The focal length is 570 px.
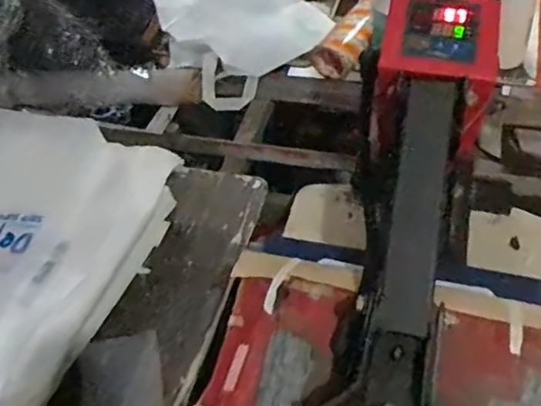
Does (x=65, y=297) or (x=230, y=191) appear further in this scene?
(x=230, y=191)

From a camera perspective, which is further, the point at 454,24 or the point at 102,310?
the point at 102,310

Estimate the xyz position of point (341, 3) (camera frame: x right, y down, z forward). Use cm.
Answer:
(16.3, -45.5, 124.3)

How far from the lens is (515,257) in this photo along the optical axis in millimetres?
818

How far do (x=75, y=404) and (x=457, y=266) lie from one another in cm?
52.7

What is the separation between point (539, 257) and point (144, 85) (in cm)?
76.5

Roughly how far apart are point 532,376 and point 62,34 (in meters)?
0.915

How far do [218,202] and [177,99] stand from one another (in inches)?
10.87

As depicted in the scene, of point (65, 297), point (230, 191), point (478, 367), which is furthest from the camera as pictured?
point (230, 191)

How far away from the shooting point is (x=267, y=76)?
3.608ft

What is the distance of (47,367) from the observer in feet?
2.507

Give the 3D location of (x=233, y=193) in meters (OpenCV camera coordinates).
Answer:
(-0.060, -0.020, 0.990)

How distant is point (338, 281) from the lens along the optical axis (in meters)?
0.669

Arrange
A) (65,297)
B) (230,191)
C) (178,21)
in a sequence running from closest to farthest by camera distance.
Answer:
1. (65,297)
2. (230,191)
3. (178,21)

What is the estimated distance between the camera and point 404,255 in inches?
22.08

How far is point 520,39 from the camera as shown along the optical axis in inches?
38.94

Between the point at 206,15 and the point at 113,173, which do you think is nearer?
the point at 113,173

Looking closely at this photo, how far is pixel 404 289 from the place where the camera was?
0.553 metres

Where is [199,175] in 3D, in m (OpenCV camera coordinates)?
(-0.122, -0.052, 1.016)

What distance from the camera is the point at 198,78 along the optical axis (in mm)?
1140

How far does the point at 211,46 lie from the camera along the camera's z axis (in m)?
1.177

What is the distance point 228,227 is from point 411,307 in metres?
0.445

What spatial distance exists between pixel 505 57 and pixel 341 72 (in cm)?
31.2
